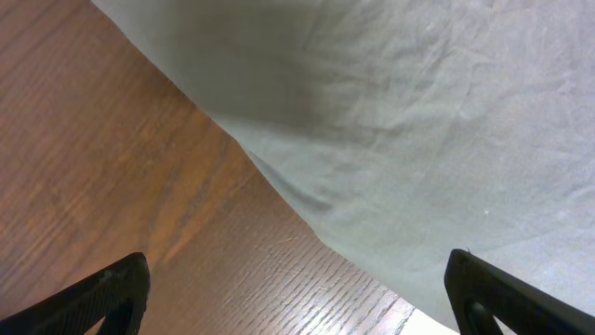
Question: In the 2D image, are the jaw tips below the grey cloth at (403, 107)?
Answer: Yes.

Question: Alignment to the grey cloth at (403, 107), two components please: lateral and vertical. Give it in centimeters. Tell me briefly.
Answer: 6.6 cm to the right and 2.7 cm up should do it.

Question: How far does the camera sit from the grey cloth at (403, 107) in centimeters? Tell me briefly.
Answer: Depth: 18.5 cm.

